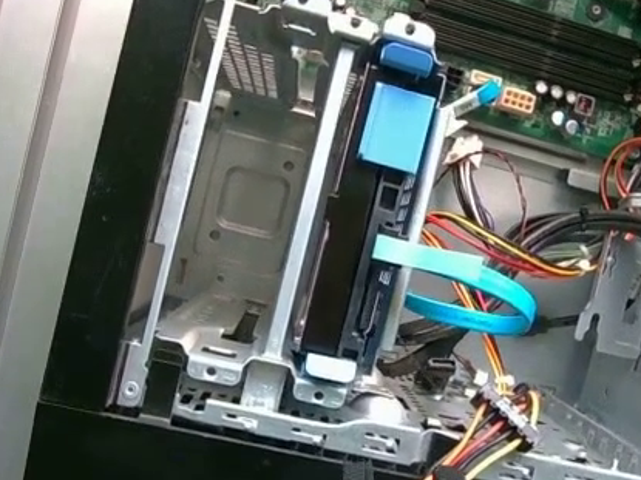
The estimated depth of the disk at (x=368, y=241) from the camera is 0.206 m.
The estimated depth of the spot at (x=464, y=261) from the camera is 0.190 m.
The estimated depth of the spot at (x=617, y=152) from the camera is 0.331 m.
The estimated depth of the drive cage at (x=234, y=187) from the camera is 0.353 m.
